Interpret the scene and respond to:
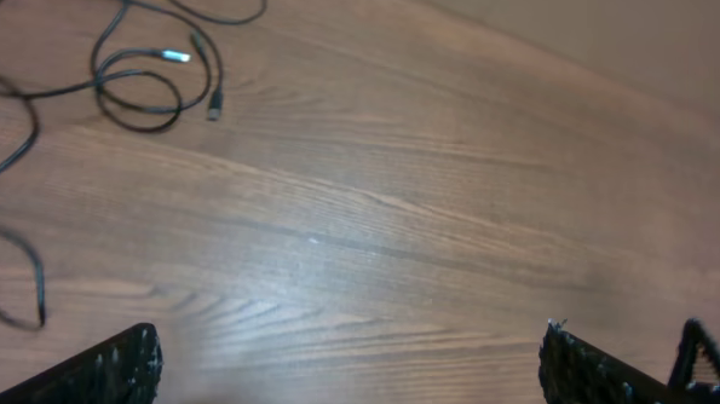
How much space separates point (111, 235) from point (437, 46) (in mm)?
551

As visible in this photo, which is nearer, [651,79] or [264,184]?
[264,184]

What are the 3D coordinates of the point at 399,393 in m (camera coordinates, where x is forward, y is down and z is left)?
(0.466, 0.230, -0.048)

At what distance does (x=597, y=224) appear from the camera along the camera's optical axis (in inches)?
26.11

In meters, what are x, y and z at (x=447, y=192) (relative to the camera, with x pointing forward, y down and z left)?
(0.577, -0.013, -0.127)

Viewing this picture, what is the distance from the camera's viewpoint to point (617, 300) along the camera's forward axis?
62.8 centimetres

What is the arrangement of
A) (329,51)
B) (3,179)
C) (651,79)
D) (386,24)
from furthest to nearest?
(651,79)
(386,24)
(329,51)
(3,179)

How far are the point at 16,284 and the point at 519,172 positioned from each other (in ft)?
2.169

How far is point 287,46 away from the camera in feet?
1.837

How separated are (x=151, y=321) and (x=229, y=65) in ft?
1.079

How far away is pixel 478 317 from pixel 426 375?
10.9cm

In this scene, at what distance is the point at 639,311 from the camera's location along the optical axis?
2.090 ft

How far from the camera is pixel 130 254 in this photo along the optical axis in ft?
1.355

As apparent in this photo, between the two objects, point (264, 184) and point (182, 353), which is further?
point (264, 184)

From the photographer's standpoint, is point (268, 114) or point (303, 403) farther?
point (268, 114)

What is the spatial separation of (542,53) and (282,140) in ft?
1.794

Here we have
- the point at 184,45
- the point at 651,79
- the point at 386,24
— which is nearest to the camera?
the point at 184,45

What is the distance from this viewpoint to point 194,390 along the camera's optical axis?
0.396m

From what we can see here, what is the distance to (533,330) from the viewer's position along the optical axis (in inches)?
21.88

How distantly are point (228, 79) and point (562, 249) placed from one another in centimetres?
55.5

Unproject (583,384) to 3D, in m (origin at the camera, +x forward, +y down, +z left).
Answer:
(0.078, 0.037, -0.045)

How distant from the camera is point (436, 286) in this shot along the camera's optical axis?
526mm

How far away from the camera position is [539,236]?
2.009ft
